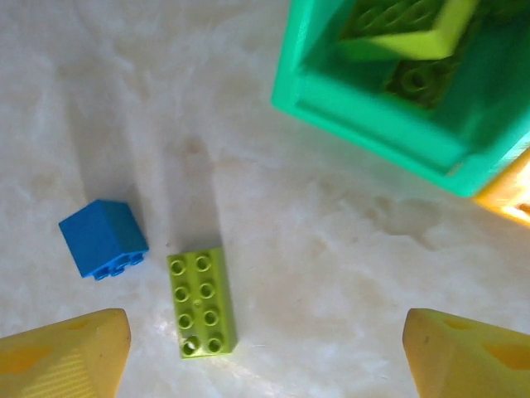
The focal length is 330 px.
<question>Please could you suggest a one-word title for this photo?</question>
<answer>Bricks</answer>
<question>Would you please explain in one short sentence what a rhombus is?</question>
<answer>A rhombus is a four-sided flat shape whose sides are all equal in length.</answer>
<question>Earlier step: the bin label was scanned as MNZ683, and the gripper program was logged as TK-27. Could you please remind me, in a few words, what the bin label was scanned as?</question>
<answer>It was MNZ683</answer>
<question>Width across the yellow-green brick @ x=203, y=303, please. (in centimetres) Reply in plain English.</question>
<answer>A grasp on the yellow-green brick @ x=203, y=303 requires a jaw opening of about 3.4 cm.</answer>
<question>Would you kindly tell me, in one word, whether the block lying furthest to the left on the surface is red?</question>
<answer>Blue</answer>
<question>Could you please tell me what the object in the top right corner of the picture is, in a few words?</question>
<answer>A green open container</answer>
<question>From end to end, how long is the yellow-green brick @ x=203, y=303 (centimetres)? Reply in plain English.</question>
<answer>The longest visible dimension of the yellow-green brick @ x=203, y=303 is 6.3 cm.</answer>
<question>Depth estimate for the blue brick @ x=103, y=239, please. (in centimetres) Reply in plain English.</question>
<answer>Measured from the camera, the blue brick @ x=103, y=239 is 19.6 cm away.</answer>
